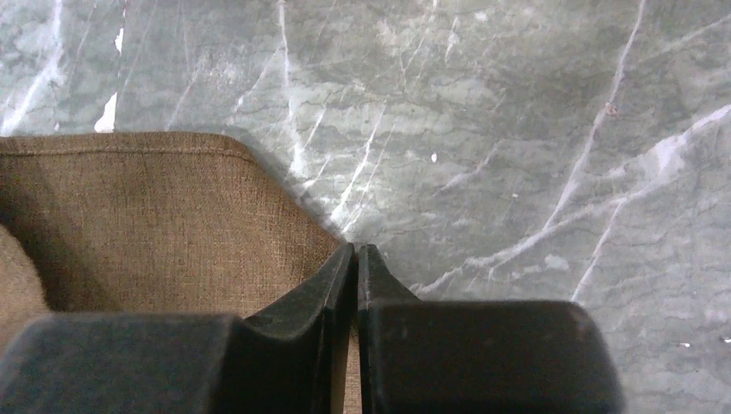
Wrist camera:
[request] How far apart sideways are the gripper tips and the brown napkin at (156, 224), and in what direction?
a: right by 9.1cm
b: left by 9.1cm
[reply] b
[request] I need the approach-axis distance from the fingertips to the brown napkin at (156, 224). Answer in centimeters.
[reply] 1.9cm
